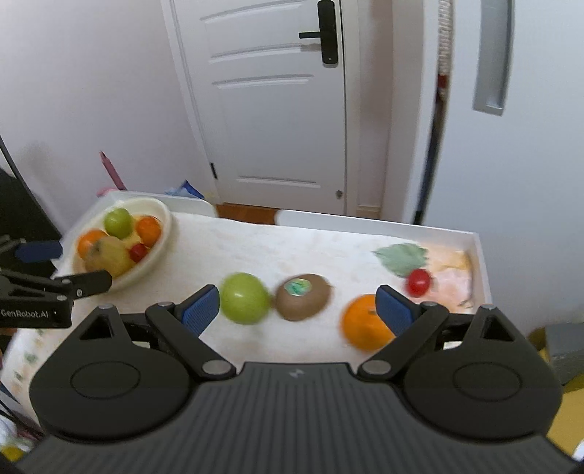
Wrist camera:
Operator: Judging from the image, how far is the point at (72, 301) from the point at (480, 282)?
A: 379 mm
B: 613 mm
C: 1610 mm
D: 994 mm
Robot: A
Operator: Hey, which is nearer the camera, the point at (101, 89) or the point at (430, 90)?
A: the point at (430, 90)
B: the point at (101, 89)
Robot: A
Operator: Quick one: depth of the point at (178, 173)?
A: 2409 mm
B: 400 mm
C: 728 mm
D: 1324 mm
Robot: D
Operator: Now determine: the point at (266, 411) or the point at (500, 324), which is farther from the camera?
A: the point at (266, 411)
B: the point at (500, 324)
Robot: B
Operator: Camera-to-point at (72, 301) range?
A: 393 mm
B: 224 mm
C: 73 mm
D: 128 mm
Robot: D
Operator: Depth estimate for the point at (480, 282), please.
A: 412 mm
B: 254 mm
Robot: B
Operator: Compute the norm of the vector from the point at (430, 90) to the point at (500, 324).
A: 296 mm
B: 154 mm
Robot: A
